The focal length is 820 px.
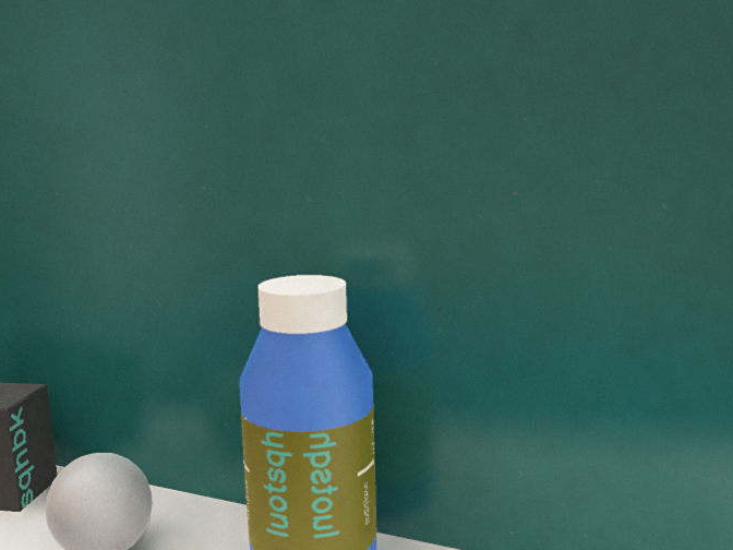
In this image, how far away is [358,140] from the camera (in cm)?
29.6

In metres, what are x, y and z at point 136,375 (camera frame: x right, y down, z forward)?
(-0.102, 0.045, 0.360)

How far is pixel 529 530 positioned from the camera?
30.2 centimetres

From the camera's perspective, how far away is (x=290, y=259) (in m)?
0.32

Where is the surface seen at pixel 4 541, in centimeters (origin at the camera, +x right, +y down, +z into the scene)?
(-14.6, 10.8, 32.4)

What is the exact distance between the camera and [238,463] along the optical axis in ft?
1.14

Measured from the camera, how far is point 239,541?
32.2 cm

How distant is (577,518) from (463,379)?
0.206 feet

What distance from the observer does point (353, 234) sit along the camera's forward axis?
30.5cm

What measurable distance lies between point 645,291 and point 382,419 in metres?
0.11

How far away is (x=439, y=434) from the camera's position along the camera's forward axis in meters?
0.31

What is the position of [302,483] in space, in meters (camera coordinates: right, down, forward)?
(-0.021, 0.069, 0.270)

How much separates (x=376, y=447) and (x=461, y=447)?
3.5cm

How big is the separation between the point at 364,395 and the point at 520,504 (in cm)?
7.5

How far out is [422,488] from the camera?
31.5cm

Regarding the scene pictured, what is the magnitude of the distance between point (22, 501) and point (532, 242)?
0.24m

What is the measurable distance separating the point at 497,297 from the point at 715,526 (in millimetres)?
103

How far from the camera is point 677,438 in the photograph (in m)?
0.27
